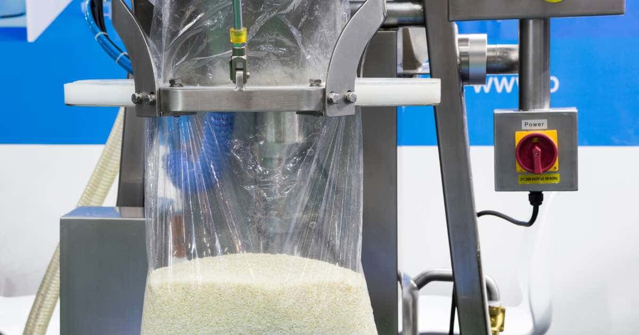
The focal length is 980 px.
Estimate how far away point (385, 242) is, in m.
1.552
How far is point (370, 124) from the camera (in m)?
1.548
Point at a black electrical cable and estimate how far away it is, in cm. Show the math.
Pixel: (535, 210)
Edges: (477, 216), (543, 201)
Apparent size = sqrt((543 - 477)^2 + (216 - 201)^2) = 68 px
Physical size: about 11.3 cm
Distance from the camera = focal length * physical size / apparent size = 980 * 11.3 / 68 = 162.9 cm
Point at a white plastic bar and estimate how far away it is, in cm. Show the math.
Pixel: (363, 91)
Edges: (64, 93), (440, 91)
Apparent size = sqrt((440 - 64)^2 + (93 - 91)^2) = 376 px
Physical size: about 50.5 cm
Distance from the camera = focal length * physical size / apparent size = 980 * 50.5 / 376 = 131.6 cm
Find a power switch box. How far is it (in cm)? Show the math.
Pixel: (536, 150)
Edges: (494, 157), (576, 143)
Apparent size = sqrt((576 - 494)^2 + (157 - 143)^2) = 83 px
Physical size: about 13.3 cm
Distance from the camera = focal length * physical size / apparent size = 980 * 13.3 / 83 = 157.0 cm
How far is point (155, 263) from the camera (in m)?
1.411
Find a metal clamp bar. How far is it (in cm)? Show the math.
Pixel: (240, 98)
Edges: (161, 101), (323, 97)
Apparent size = sqrt((323 - 161)^2 + (101 - 97)^2) = 162 px
Physical size: about 20.9 cm
Distance from the camera = focal length * physical size / apparent size = 980 * 20.9 / 162 = 126.4 cm
